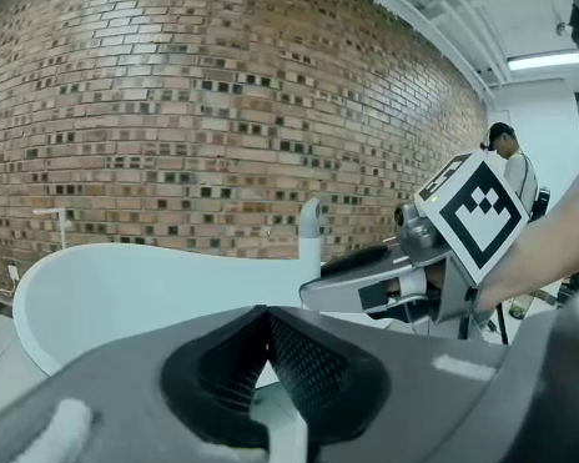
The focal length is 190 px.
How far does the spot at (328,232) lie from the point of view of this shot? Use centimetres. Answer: about 106.5 centimetres
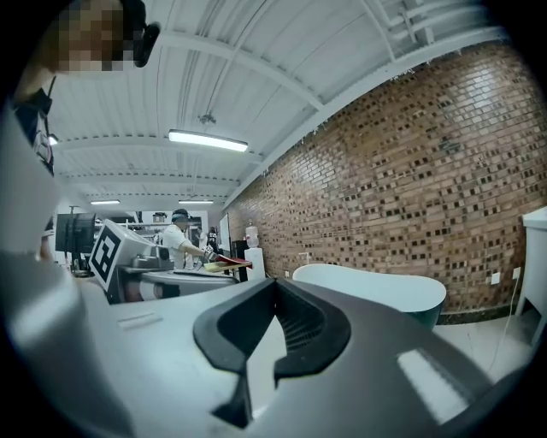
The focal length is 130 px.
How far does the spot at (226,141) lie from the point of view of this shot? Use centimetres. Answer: about 160.4 centimetres
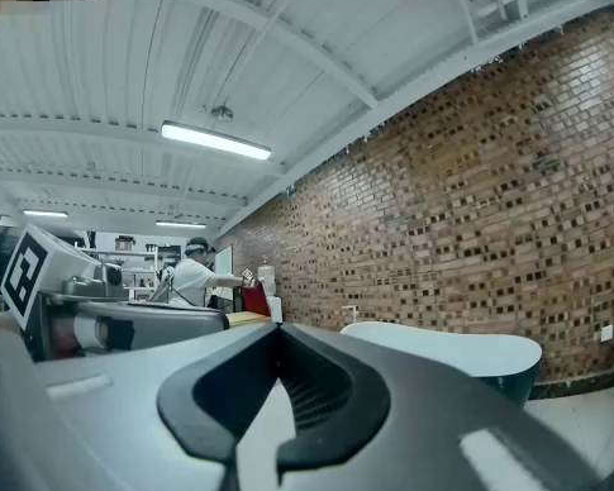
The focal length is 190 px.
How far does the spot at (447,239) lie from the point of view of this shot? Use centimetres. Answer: about 127.0 centimetres
